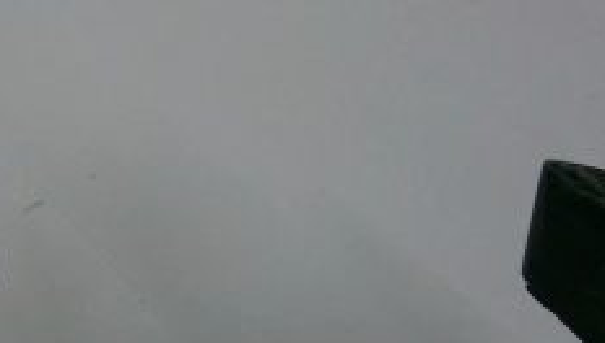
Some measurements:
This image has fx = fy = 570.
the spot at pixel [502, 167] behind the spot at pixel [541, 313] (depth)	1.3 in
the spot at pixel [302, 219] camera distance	6.7 in
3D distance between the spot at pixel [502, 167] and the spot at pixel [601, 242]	4.8 in
